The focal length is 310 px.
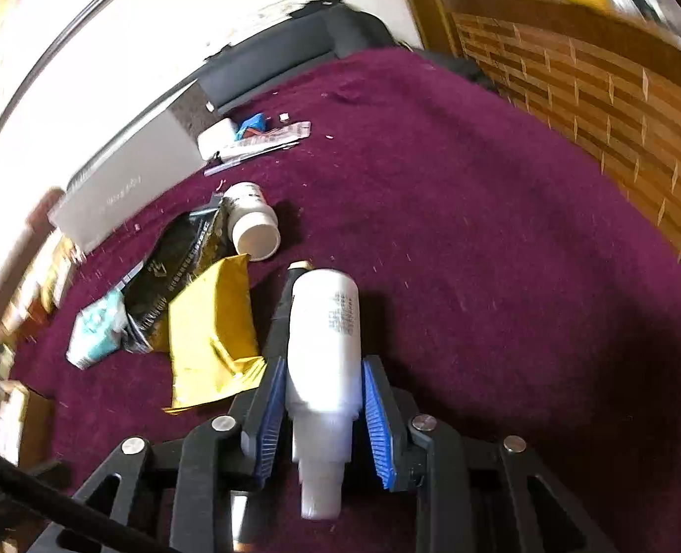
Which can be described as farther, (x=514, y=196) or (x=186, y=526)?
(x=514, y=196)

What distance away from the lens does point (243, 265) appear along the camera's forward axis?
17.1cm

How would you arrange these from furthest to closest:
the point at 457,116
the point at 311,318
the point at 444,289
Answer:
the point at 457,116
the point at 444,289
the point at 311,318

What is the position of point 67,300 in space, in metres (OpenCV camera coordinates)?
(-0.415, 0.031, 0.326)

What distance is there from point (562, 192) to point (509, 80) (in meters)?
0.877

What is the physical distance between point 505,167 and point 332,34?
1.314 m

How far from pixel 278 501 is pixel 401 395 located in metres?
0.074

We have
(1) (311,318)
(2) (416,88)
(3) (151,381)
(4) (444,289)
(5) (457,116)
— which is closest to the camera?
(1) (311,318)

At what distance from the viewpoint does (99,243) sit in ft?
1.236

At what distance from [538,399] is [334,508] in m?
0.086

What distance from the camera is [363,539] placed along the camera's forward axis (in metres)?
0.084

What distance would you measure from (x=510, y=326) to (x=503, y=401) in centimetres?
3.3

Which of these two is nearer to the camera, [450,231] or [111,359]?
[450,231]

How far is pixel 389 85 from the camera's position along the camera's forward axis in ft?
0.972

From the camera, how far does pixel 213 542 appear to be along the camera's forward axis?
1.42 inches

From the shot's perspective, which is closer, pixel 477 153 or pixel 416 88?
pixel 477 153

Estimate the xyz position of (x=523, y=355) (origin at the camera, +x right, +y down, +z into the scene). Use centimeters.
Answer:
(7.6, 3.1, 10.6)

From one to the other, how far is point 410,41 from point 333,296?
62.39 inches

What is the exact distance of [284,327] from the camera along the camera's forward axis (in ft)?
0.408

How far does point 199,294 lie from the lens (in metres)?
0.152

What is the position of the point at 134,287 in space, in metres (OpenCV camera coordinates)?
(-0.134, 0.006, 0.168)

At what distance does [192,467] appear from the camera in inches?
2.15

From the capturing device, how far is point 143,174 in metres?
0.325
